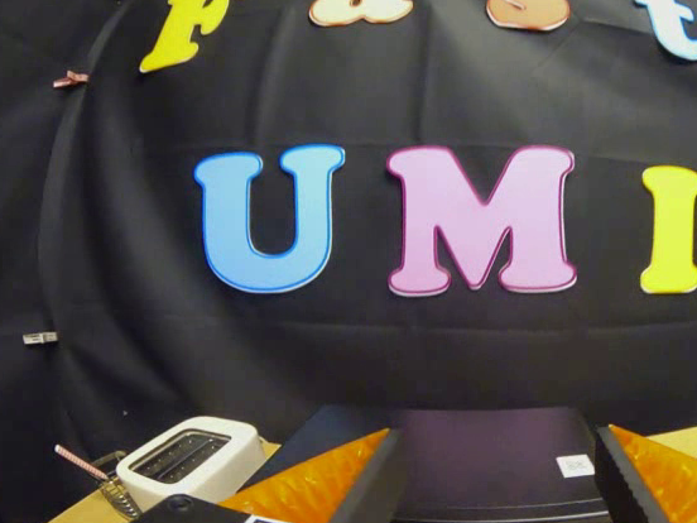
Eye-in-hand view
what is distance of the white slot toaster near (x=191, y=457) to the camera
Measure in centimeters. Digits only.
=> 41.2
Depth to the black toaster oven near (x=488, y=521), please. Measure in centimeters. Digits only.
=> 23.0
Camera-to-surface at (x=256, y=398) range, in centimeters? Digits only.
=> 83.4
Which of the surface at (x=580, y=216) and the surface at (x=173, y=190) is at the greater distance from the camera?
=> surface at (x=173, y=190)
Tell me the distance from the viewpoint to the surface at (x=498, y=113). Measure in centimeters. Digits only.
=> 73.1
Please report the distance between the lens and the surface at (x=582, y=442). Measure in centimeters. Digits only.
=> 30.7
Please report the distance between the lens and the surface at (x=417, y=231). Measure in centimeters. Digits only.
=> 76.2
